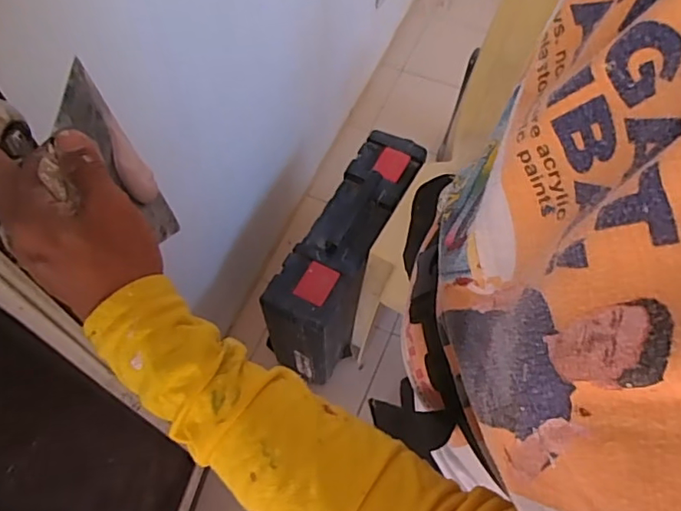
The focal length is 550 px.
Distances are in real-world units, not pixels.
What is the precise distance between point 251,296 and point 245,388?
4.029ft

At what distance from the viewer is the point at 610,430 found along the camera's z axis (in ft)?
0.576

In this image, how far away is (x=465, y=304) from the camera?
310mm

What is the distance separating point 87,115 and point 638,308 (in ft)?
1.171

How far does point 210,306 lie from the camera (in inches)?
56.87

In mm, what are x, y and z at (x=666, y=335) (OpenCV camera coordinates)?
(92, 23, 155)

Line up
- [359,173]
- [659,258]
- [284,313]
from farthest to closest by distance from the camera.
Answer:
[359,173], [284,313], [659,258]

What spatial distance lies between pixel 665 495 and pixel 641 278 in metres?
0.063

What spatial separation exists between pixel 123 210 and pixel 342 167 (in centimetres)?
147.5

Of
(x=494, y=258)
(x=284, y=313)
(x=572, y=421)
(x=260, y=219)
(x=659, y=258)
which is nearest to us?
(x=659, y=258)

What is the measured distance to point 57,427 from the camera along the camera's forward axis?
2.176 feet

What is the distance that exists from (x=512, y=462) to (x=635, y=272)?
0.107m

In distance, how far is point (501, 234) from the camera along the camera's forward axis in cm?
28.3

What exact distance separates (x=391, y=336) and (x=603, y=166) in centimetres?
134.1

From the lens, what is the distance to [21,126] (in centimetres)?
36.5

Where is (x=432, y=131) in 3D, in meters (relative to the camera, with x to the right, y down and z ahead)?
(0.320, -0.432, 1.907)

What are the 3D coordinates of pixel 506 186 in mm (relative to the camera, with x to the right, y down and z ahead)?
(81, -34, 267)

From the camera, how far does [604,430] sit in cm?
17.7

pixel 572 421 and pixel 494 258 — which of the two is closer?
pixel 572 421

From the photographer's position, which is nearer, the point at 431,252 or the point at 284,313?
the point at 431,252

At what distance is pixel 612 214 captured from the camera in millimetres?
181

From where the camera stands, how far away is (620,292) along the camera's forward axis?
178 millimetres
